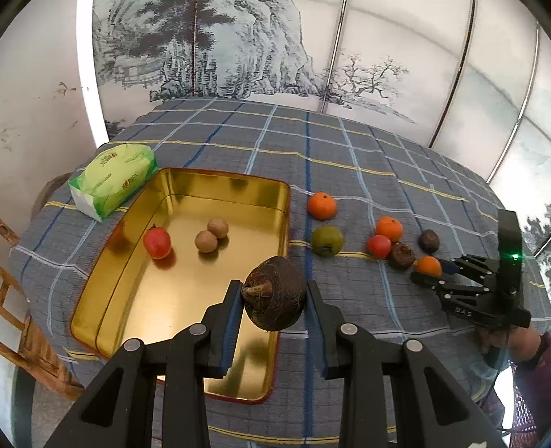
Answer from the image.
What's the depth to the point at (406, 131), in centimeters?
I'd estimate 73.7 centimeters.
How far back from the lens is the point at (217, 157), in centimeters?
I'd say 38.3 centimeters.
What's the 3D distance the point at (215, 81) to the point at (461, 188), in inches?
Estimated: 35.4 inches.
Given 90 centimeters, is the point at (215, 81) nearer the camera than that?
yes
